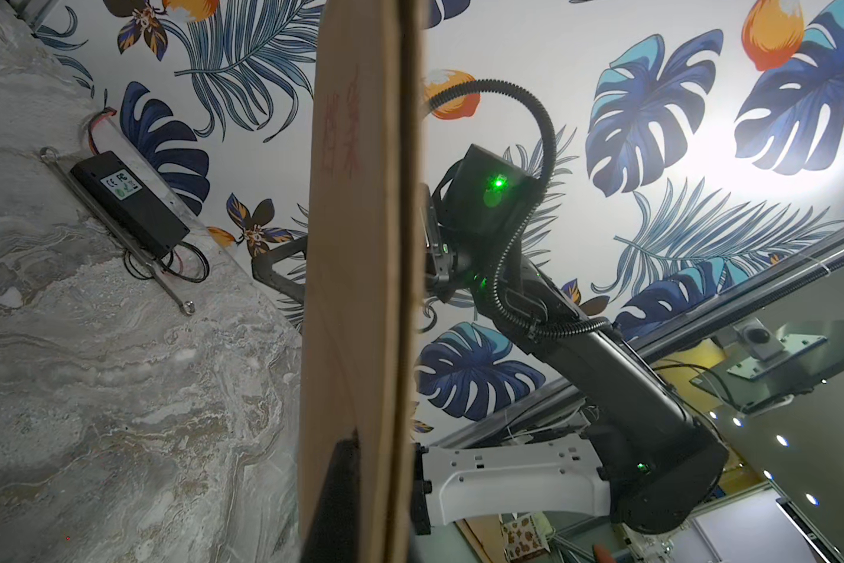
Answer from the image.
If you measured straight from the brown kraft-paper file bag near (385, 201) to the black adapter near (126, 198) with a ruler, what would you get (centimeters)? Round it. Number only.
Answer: 52
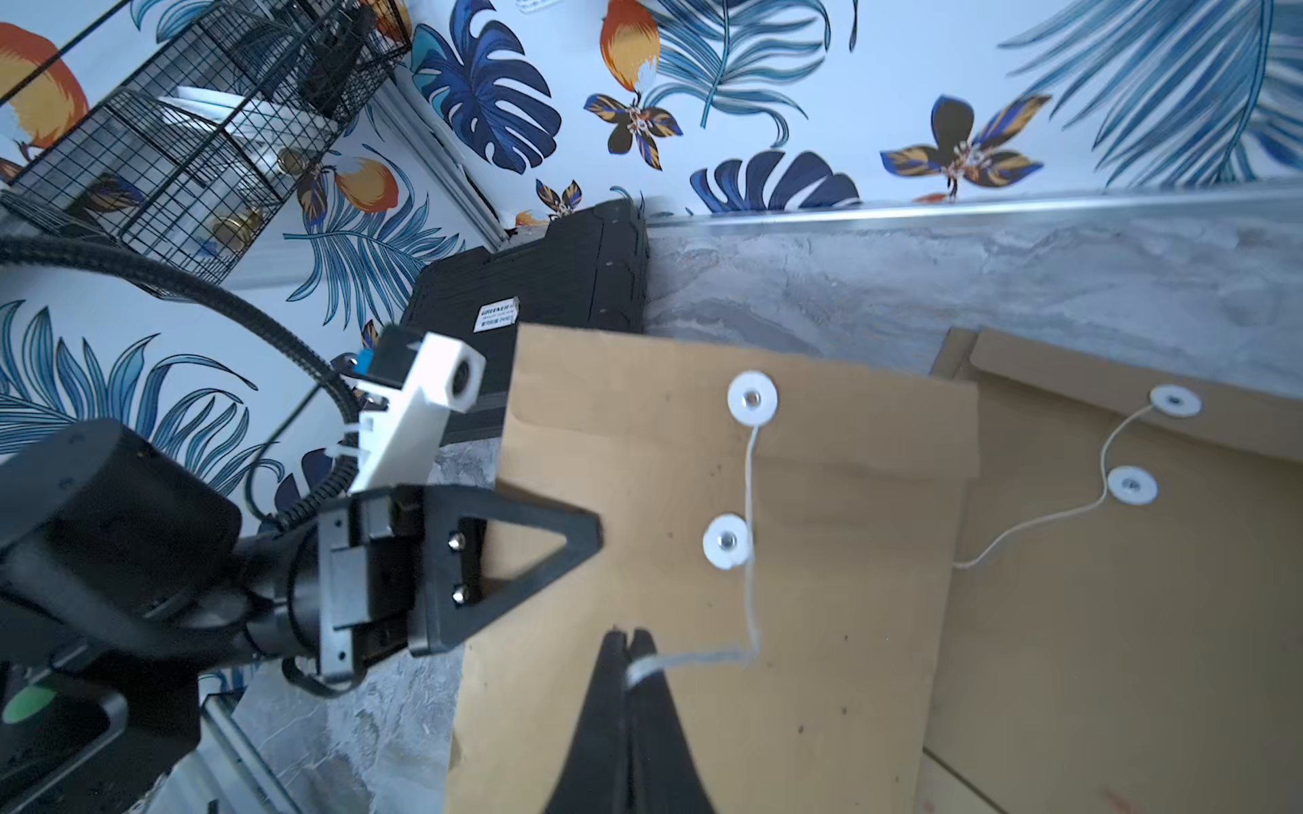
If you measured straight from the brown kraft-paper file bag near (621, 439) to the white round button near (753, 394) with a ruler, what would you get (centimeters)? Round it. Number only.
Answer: 7
